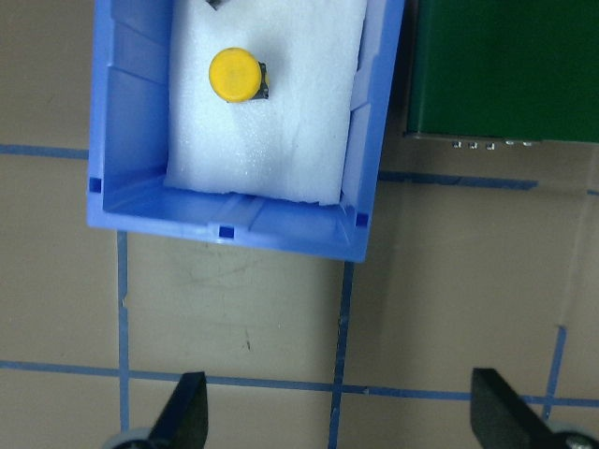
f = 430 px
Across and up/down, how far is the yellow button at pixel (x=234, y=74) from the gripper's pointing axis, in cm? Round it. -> Left 6 centimeters, then up 15 centimeters.
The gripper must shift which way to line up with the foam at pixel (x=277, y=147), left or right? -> Left.
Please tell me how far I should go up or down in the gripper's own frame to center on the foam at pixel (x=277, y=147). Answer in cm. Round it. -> Up 10 centimeters.
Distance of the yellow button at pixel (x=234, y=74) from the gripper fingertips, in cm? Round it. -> 24 centimeters.
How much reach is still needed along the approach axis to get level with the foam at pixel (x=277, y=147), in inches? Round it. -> 10 inches.
